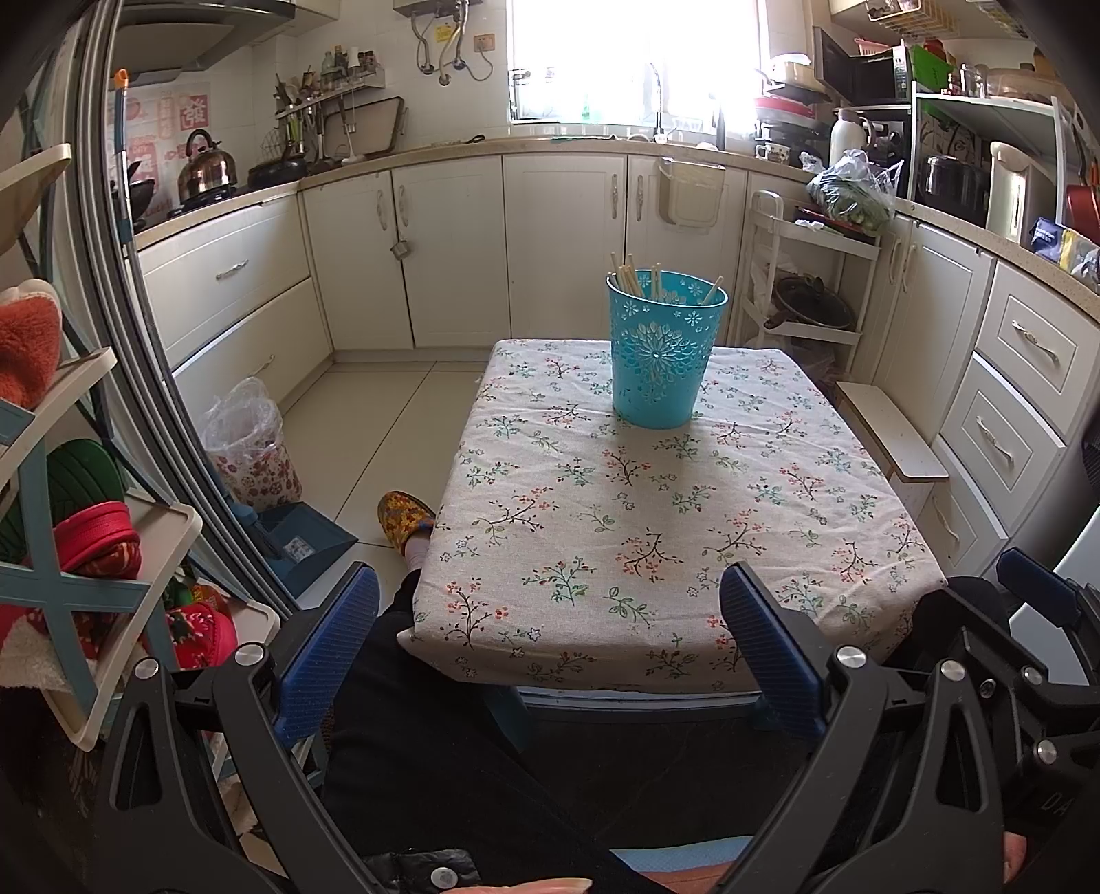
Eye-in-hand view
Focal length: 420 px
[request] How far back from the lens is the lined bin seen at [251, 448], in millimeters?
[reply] 794
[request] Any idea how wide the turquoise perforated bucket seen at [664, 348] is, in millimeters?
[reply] 113
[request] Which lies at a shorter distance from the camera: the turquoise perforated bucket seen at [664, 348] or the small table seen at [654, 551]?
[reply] small table
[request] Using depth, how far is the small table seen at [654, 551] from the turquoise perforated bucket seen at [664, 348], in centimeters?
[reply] 20.4
